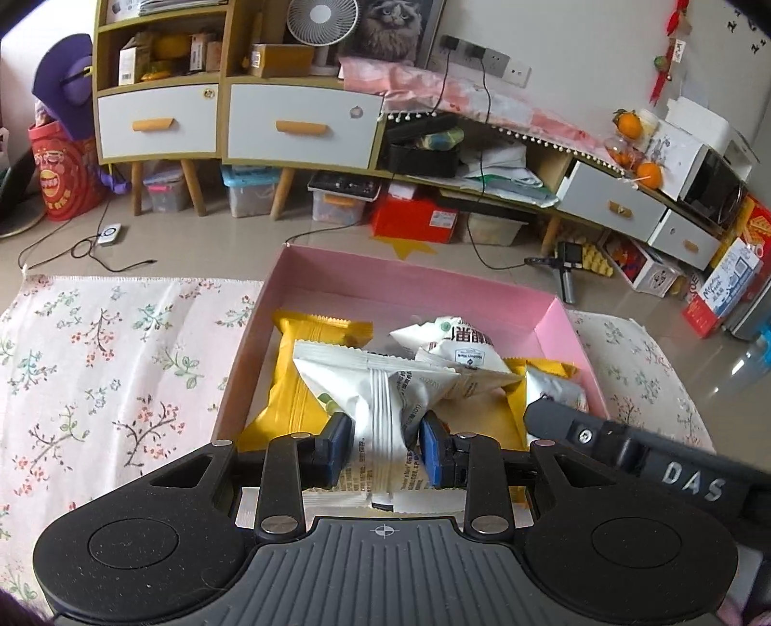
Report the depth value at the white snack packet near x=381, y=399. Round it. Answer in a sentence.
From the viewpoint of this photo, the white snack packet near x=381, y=399 is 13 cm away.
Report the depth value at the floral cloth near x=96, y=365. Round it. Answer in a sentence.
From the viewpoint of this photo, the floral cloth near x=96, y=365 is 21 cm away.
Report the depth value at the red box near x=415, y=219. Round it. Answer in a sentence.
From the viewpoint of this photo, the red box near x=415, y=219 is 97 cm away.
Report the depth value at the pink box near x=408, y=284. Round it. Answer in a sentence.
From the viewpoint of this photo, the pink box near x=408, y=284 is 31 cm away.
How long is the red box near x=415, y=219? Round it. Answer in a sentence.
The length of the red box near x=415, y=219 is about 24 cm.
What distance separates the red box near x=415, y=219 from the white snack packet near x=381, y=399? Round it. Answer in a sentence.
The 3D distance between the red box near x=415, y=219 and the white snack packet near x=381, y=399 comes to 91 cm.
